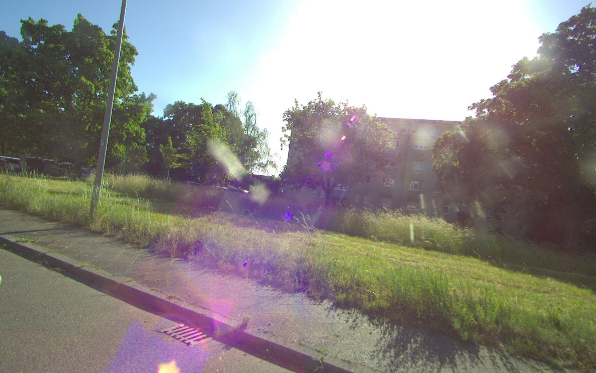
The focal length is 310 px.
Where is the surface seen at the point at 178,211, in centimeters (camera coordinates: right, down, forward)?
(-461, 94, 1213)

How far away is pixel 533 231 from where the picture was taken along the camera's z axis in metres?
33.7

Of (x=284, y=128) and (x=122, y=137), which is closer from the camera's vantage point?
(x=122, y=137)

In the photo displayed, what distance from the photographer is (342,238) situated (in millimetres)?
11258

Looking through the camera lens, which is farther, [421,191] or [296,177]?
[421,191]

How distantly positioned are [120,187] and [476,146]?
74.2 ft

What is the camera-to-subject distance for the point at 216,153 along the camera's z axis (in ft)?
74.0

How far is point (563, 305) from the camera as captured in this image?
214 inches

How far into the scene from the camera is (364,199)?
44.4 m

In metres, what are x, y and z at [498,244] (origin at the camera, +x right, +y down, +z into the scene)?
(7.22, 2.02, 11.32)

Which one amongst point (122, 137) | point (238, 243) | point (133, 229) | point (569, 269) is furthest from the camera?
point (122, 137)

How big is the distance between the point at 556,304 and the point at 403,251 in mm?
4977

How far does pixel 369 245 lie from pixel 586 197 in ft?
63.1

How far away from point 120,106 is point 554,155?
1230 inches

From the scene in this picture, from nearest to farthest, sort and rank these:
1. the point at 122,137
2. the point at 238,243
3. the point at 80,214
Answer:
the point at 238,243
the point at 80,214
the point at 122,137

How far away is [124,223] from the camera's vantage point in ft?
25.3

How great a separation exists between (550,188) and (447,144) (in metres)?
6.19

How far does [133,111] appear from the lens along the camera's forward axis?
27605mm

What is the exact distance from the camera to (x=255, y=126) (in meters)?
48.7

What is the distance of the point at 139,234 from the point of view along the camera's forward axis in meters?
7.04

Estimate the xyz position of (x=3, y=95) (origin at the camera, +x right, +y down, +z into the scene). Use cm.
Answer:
(-2154, -637, 2313)

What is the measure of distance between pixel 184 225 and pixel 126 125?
2254 cm

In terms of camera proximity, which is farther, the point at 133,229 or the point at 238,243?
the point at 133,229
